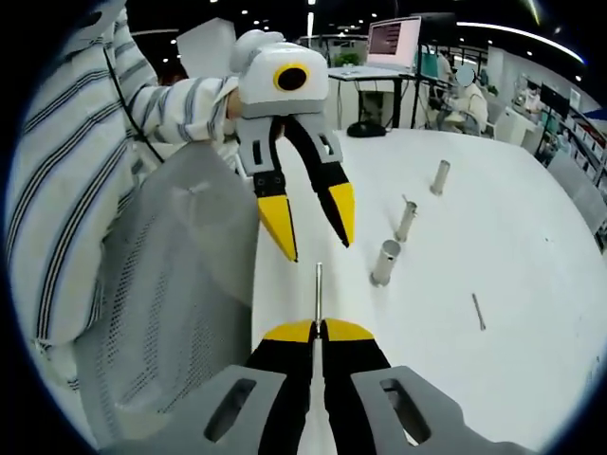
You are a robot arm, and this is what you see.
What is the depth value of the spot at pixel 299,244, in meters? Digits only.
0.277
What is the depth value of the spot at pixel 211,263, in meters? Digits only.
0.234
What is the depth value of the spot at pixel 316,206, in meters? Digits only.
0.323
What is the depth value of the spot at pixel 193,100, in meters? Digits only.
0.198
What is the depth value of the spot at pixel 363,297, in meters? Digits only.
0.217
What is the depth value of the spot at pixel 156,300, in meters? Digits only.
0.155
